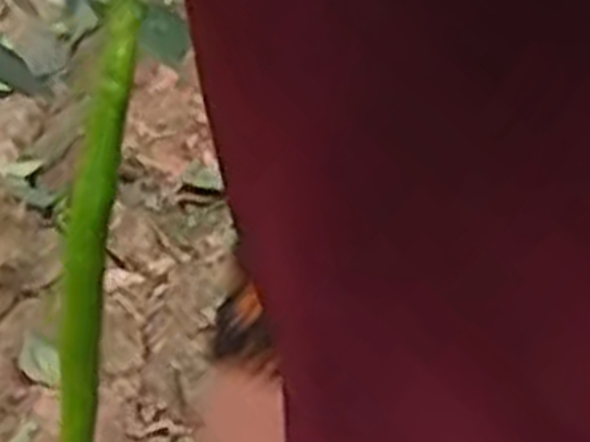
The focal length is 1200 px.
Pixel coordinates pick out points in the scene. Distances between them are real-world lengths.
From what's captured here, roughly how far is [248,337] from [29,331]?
19.95 inches

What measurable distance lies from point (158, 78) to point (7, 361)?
428mm

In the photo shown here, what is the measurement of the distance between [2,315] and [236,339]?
22.08 inches

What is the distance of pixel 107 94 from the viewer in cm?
36.1

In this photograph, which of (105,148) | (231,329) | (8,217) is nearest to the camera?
(105,148)

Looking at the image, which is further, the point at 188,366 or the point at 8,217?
the point at 8,217

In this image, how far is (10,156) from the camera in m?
1.175

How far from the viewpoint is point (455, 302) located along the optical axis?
0.615 feet

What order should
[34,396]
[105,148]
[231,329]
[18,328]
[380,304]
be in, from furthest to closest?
[18,328], [34,396], [231,329], [105,148], [380,304]

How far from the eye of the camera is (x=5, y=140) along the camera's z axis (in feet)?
3.901

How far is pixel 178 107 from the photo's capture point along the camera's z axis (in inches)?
46.59

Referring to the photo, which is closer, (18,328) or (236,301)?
(236,301)

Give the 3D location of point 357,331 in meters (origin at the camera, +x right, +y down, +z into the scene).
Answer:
(0.010, 0.018, 0.194)

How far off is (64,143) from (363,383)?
0.987 meters

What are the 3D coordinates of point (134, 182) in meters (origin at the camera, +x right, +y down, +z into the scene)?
(-0.145, -0.035, 1.079)

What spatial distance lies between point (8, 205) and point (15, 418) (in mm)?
289

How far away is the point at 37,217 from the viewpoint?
3.466 feet

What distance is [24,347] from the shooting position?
893mm

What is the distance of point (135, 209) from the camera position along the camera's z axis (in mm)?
1050

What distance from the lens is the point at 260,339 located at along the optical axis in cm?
42.7

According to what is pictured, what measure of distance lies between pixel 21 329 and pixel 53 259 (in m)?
0.099

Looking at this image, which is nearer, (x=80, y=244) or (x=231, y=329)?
(x=80, y=244)

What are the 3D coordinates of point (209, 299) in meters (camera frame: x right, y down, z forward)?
(-0.066, 0.061, 0.923)
